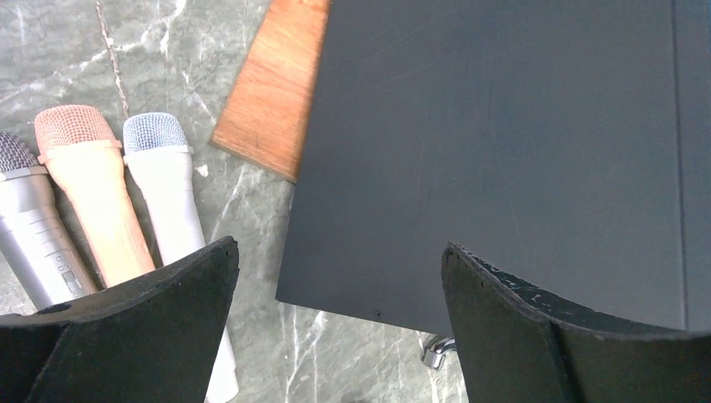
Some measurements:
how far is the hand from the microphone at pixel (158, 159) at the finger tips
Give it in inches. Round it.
Approximately 7 inches
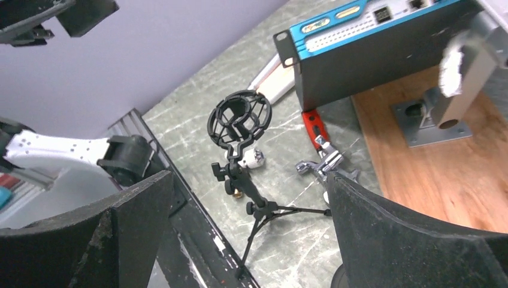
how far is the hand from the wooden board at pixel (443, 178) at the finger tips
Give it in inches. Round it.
Approximately 16 inches
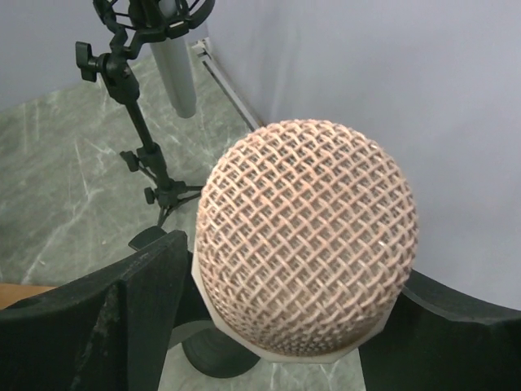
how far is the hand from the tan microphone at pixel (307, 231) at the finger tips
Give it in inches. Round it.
Approximately 3 inches
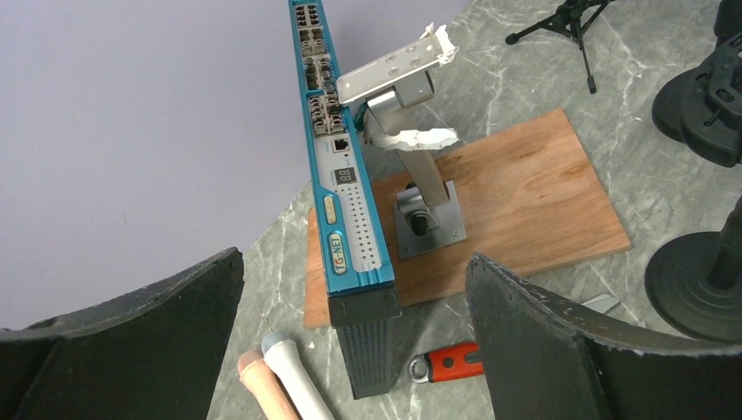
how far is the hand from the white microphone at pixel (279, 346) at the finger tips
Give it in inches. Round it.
Approximately 17 inches
